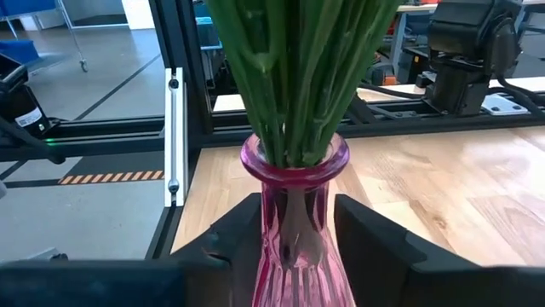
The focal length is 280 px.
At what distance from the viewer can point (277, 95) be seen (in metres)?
0.070

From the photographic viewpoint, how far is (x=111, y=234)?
121.7cm

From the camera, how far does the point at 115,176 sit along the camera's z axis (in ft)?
5.187

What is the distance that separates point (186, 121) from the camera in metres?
0.299

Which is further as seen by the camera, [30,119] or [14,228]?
[14,228]

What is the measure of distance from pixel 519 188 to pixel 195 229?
321 millimetres

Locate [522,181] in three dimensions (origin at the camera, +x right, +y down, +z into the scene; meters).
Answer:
(0.259, 0.027, 0.284)

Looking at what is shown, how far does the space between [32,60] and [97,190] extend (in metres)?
2.434

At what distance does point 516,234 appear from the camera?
0.753 feet

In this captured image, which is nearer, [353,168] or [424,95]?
[353,168]

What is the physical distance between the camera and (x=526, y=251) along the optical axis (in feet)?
0.706

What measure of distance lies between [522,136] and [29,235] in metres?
1.723

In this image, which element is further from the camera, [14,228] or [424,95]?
[14,228]

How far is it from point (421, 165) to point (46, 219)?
164.7 cm

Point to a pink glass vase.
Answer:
(293,230)

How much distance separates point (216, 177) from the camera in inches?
12.20

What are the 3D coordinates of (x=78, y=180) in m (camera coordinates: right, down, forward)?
(-1.118, 0.146, 1.567)

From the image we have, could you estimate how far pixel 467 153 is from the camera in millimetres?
328
